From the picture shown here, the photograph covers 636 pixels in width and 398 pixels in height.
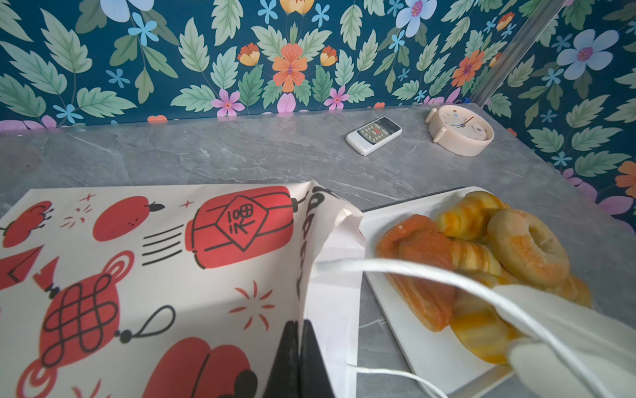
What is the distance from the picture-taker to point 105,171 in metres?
0.309

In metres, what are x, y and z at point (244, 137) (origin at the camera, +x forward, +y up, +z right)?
(0.413, 0.105, -0.137)

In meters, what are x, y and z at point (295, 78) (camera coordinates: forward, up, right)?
(0.469, 0.228, -0.049)

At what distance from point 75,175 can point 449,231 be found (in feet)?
1.772

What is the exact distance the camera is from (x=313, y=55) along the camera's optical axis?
1.483 feet

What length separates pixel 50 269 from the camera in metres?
0.163

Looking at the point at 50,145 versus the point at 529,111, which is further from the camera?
the point at 529,111

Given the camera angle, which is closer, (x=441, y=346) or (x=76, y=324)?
(x=76, y=324)

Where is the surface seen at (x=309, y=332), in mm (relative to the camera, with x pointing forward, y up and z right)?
(82, -45, -4)

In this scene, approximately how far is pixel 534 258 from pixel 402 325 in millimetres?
177

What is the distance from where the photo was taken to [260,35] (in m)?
0.392

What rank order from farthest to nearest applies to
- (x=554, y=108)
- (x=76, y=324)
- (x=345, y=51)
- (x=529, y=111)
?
(x=529, y=111)
(x=554, y=108)
(x=345, y=51)
(x=76, y=324)

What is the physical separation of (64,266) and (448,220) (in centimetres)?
43.9

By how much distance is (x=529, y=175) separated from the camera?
536mm

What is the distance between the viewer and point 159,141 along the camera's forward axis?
36.4 centimetres

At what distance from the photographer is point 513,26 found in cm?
60.2

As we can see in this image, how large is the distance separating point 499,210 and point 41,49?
68.2cm

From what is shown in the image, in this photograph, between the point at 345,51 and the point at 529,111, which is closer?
the point at 345,51

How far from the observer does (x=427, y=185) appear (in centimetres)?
44.3

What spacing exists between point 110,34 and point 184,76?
0.102 metres

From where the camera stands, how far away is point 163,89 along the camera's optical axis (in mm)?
385

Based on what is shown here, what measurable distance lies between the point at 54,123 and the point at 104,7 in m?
0.204

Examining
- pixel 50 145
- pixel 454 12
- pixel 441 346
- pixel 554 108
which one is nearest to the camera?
pixel 441 346
